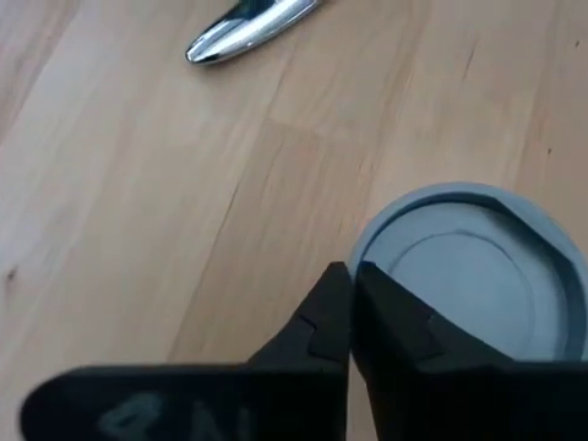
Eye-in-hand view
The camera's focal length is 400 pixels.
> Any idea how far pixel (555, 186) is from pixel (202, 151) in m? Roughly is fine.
0.13 m
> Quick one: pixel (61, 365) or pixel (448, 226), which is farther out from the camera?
pixel (61, 365)
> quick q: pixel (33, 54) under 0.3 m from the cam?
yes
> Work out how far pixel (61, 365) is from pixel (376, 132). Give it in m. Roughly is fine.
0.14 m
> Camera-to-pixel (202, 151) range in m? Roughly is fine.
0.15 m
